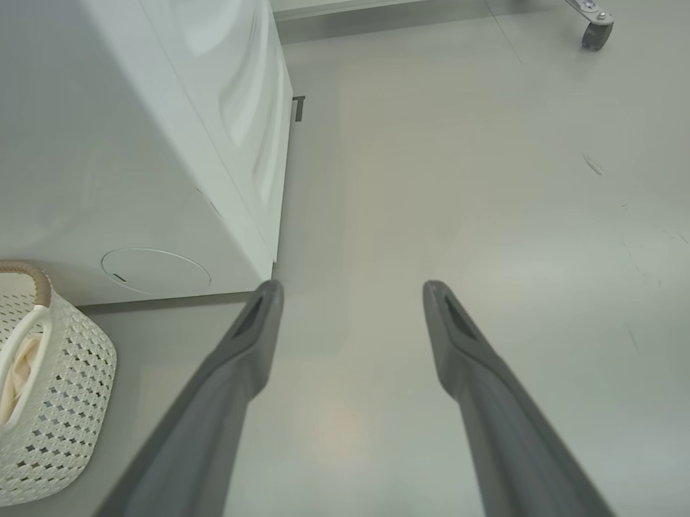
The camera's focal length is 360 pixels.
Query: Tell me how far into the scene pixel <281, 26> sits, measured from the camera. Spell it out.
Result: One thousand nine millimetres
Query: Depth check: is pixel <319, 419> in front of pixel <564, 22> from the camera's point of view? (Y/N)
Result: Y
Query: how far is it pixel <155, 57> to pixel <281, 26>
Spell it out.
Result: Nine hundred nineteen millimetres
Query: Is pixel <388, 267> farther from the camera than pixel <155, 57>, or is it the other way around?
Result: Pixel <388, 267>
